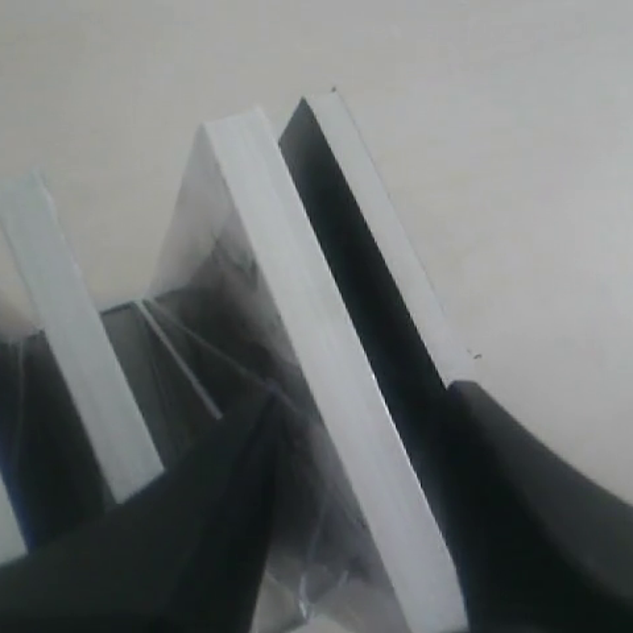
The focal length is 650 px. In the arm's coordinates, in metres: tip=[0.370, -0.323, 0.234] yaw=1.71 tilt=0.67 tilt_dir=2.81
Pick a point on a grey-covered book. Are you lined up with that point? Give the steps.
Grey-covered book: pixel (323, 396)
Going straight down, the gripper lands at: (294, 453)
Gap right in the image ≈ 0.003 m
Gap up in the image ≈ 0.015 m
Image right, in the arm's axes = (cos(yaw), sin(yaw)) = (cos(1.71), sin(1.71)) = (-0.139, 0.990)
Image up, in the arm's axes = (-sin(yaw), cos(yaw)) = (-0.990, -0.139)
Move = gap right × image right + gap up × image up = 0.003 × (-0.139, 0.990) + 0.015 × (-0.990, -0.139) = (-0.015, 0.001) m
Goal = tip + move = (0.370, -0.323) + (-0.015, 0.001) = (0.355, -0.322) m
Length of the move = √((-0.015)² + 0.001²) = 0.015 m
Lined up (within 0.02 m)? 0.015 < 0.02, so yes
